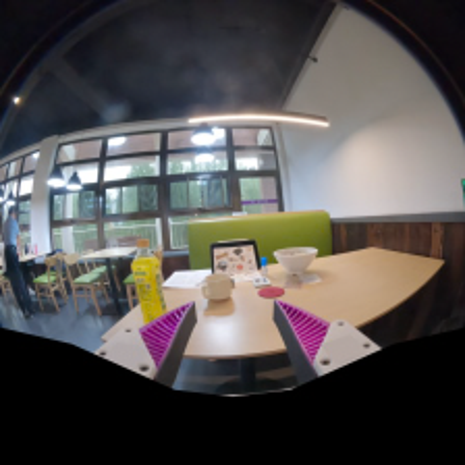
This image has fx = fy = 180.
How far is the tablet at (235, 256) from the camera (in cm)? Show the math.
Real size ≈ 24.3 cm
Opposite edges: (213, 259), (258, 254)
Size in pixels = √((258 − 213)² + (259 − 254)²) = 45 px
Depth = focal length × real size ÷ size in pixels = 180 × 24.3 ÷ 45 = 97.2 cm
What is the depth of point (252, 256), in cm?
95.4
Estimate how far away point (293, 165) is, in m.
3.011
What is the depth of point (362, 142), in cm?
122.2
